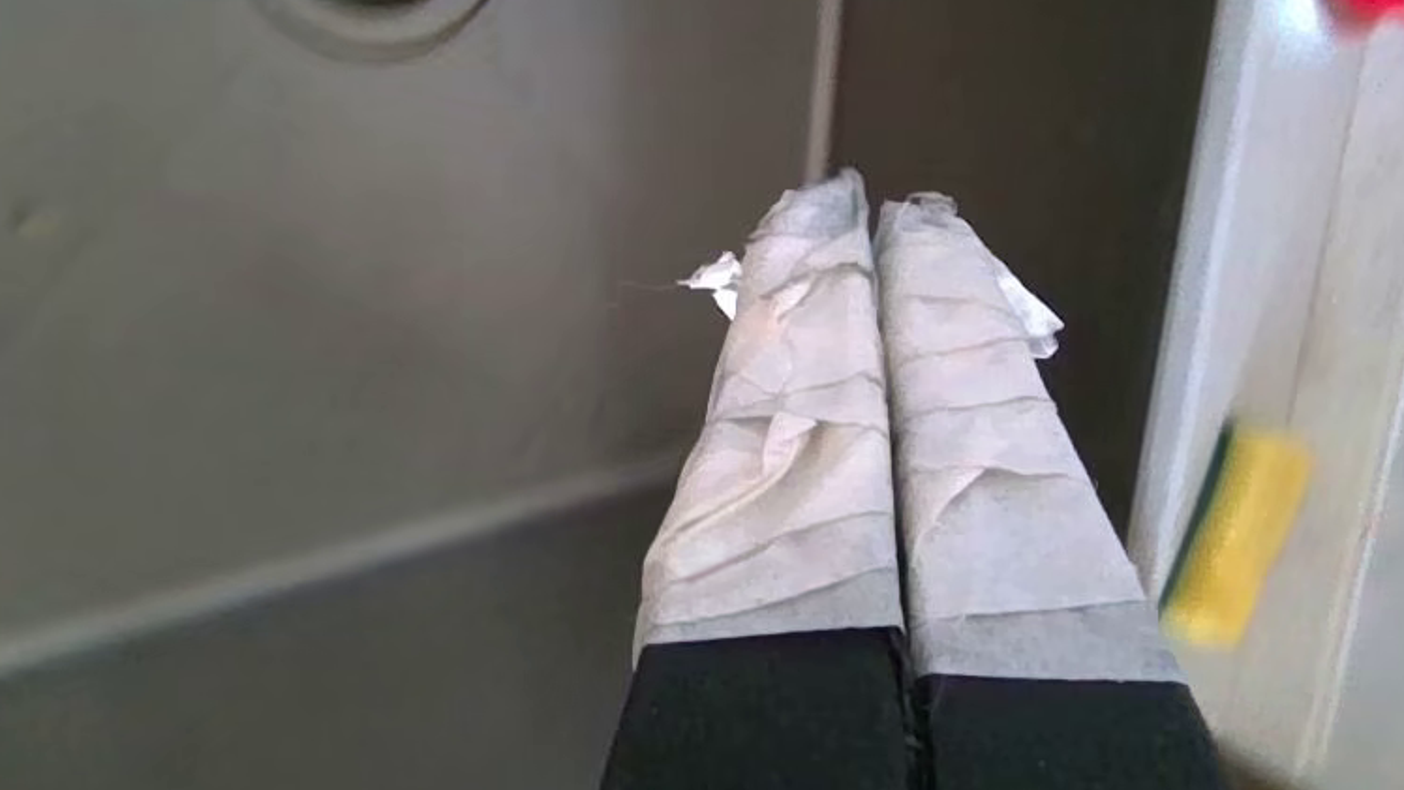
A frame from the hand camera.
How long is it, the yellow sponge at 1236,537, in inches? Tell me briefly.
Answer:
Based on the photo, the length of the yellow sponge at 1236,537 is estimated at 4.3in.
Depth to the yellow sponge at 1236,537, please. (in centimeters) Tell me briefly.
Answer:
The estimated depth of the yellow sponge at 1236,537 from the camera is 54.6cm.
